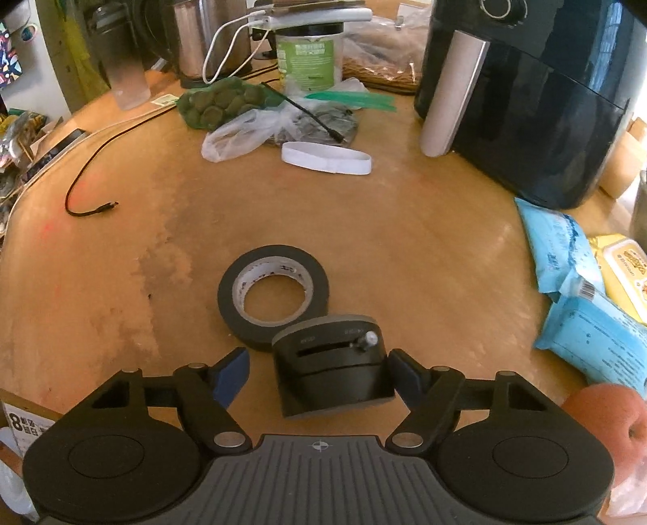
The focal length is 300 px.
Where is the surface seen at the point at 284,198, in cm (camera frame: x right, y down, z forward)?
(-3.1, -7.4, 26.4)

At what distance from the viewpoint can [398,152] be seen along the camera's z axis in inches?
11.99

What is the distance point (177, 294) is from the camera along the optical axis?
21.1 centimetres

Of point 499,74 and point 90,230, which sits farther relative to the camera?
point 90,230

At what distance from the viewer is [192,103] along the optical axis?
33.3 cm

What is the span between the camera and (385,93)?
0.401m

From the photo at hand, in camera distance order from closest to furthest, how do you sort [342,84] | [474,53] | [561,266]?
[474,53] → [561,266] → [342,84]

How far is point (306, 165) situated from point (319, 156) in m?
0.016

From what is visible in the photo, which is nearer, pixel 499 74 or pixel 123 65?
pixel 499 74

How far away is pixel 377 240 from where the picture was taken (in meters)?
0.236

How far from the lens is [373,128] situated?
0.332 m

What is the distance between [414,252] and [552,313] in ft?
0.411

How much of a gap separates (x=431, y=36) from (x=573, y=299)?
311mm

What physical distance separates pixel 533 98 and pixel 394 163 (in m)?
0.166

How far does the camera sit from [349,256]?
8.97 inches

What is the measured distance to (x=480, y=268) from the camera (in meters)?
0.221

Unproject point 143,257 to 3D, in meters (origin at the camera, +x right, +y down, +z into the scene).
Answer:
(-0.152, -0.020, 0.231)

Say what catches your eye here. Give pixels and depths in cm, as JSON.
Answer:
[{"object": "tape", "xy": [273, 295], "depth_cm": 21.0}, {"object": "black cylinder", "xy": [332, 372], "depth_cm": 10.9}]
